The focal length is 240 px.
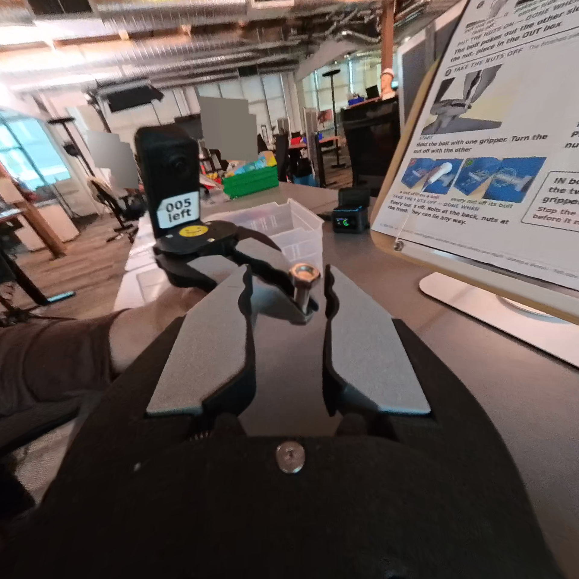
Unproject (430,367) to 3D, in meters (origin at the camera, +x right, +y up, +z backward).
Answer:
(0.043, -0.024, -0.074)

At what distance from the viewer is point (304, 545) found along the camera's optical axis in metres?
0.04

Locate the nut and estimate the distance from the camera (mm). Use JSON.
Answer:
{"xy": [305, 272], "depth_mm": 141}

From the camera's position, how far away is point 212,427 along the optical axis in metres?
0.07

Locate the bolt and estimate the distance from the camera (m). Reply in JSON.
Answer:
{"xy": [302, 296], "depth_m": 0.149}

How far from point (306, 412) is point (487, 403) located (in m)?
0.15

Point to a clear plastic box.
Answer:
(291, 225)

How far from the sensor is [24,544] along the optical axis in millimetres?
268

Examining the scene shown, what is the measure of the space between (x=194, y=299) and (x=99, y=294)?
2857 mm

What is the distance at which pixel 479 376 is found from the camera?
22.7 centimetres

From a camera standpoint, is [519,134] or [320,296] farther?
[320,296]

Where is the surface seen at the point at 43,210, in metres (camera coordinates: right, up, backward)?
(-4.305, 1.386, -4.252)

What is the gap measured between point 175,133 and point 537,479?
1.147ft

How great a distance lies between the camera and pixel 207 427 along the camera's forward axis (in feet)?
0.21

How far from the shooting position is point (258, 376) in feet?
0.90

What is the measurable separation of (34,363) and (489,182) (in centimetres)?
51.4

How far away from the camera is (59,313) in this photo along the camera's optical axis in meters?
2.26

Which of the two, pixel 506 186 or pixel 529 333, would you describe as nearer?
pixel 506 186

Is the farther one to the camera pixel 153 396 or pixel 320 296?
pixel 320 296

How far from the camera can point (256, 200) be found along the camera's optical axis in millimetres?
1066
